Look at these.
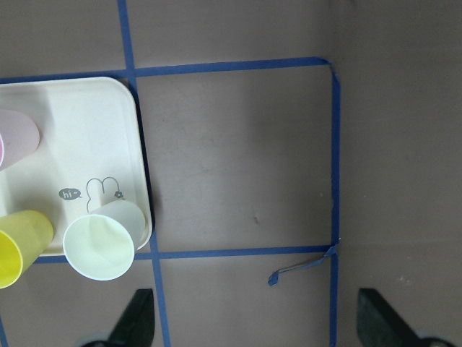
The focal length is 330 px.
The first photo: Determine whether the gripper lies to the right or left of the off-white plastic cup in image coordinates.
right

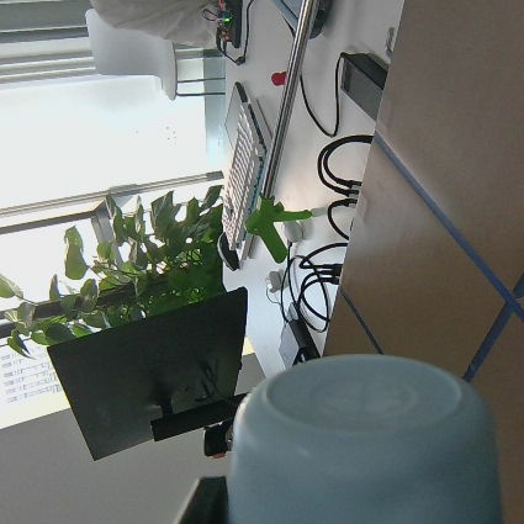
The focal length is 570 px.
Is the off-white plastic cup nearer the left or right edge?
right

